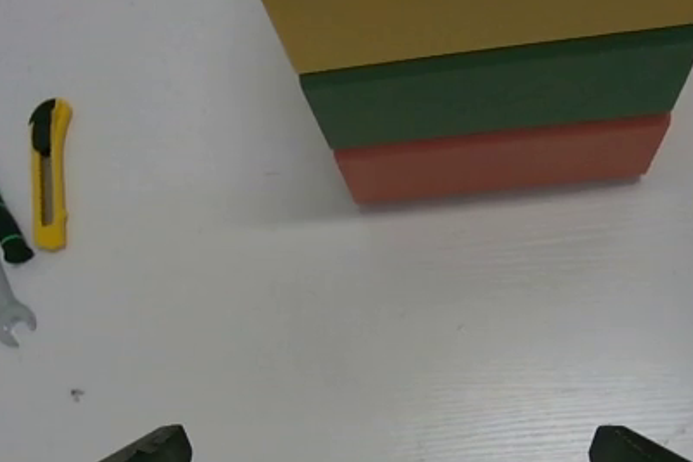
If the photo were rotated a quarter turn clockwise, would the black-and-green handle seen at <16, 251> end up nearer the bottom or top?
top
Suppose the lens faces south horizontally: is the pulled-out red-orange drawer seen at <597, 151> more to the west or east of the image centre?
west
If this photo were rotated a quarter turn clockwise, which part would the black-and-green handle end up in, bottom or top?
top
